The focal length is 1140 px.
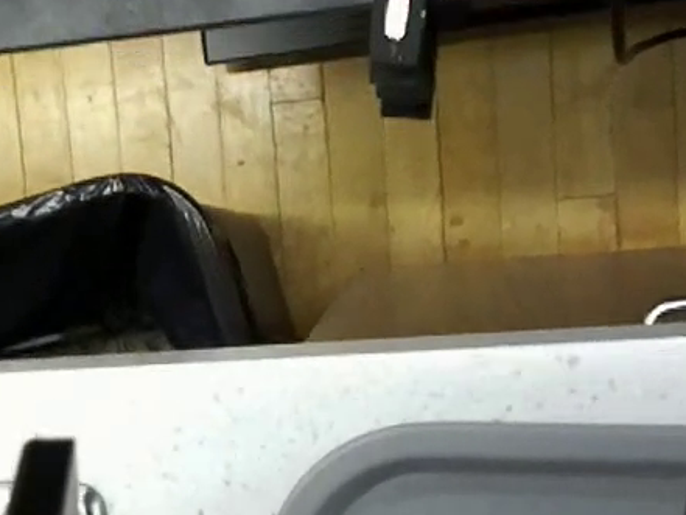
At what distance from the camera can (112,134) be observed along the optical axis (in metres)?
1.291

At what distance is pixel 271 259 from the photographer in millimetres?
1285

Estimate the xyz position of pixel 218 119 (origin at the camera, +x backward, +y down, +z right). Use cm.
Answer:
(-127.9, -15.4, -14.1)

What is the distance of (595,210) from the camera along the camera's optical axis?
1.253 m

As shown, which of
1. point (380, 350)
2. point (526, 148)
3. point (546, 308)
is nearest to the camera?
point (380, 350)

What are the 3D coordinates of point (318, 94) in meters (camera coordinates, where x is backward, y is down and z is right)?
(-1.268, -0.177, -0.031)

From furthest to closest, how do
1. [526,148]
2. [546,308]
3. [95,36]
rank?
[526,148] → [546,308] → [95,36]

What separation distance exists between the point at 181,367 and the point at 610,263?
0.671 metres

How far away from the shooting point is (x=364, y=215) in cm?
127.3

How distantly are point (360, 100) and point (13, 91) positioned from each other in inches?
15.70

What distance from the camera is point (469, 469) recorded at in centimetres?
39.1

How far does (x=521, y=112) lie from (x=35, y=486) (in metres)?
1.156

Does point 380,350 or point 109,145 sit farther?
point 109,145

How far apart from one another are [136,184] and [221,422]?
389mm

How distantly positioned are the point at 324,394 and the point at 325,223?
2.895 ft

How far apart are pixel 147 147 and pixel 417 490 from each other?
3.113 feet

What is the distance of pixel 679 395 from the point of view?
390 mm

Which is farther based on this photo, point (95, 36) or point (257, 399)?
point (95, 36)

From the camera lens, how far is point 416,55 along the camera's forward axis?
0.395 meters

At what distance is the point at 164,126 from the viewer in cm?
128.4

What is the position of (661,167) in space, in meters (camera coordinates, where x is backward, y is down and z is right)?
(-1.246, -0.090, 0.322)

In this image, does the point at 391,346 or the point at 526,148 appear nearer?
the point at 391,346

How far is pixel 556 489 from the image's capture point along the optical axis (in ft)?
1.288
